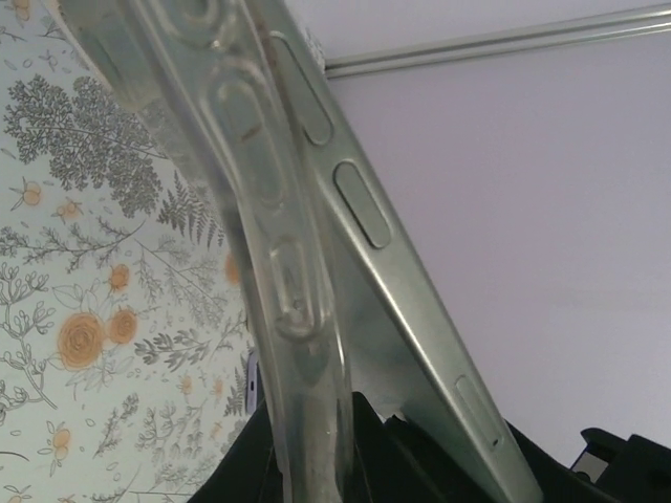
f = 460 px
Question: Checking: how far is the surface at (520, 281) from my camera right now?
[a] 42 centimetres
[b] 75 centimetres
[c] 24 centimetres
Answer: b

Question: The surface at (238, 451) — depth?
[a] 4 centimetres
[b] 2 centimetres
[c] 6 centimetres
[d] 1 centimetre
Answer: c

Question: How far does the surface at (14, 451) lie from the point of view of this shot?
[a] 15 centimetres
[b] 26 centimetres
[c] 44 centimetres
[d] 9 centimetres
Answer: b

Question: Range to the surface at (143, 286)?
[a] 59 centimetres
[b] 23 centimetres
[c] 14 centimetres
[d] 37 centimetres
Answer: d

